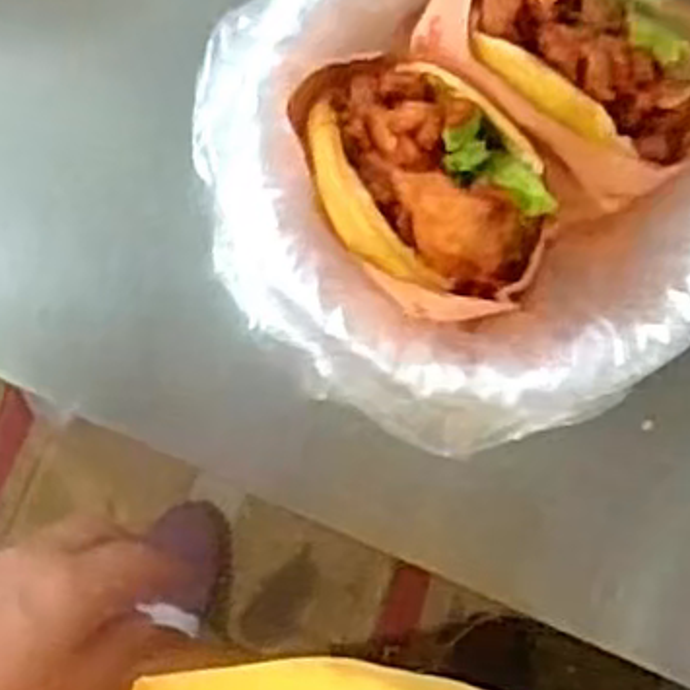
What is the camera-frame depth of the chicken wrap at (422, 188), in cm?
43.8
